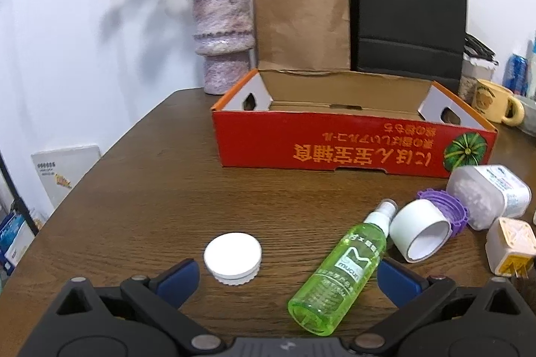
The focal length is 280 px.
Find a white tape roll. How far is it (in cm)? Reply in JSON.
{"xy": [418, 229], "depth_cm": 18.0}
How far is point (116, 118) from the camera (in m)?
0.714
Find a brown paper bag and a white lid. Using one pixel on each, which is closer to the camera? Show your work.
Brown paper bag: at (302, 13), depth ≈ 51.1 cm
White lid: at (233, 255), depth ≈ 19.2 cm
Depths: 19.2 < 51.1
Closer to the camera: white lid
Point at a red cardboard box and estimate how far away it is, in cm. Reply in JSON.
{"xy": [279, 118], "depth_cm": 27.6}
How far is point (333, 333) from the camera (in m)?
0.158
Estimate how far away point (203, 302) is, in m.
0.179
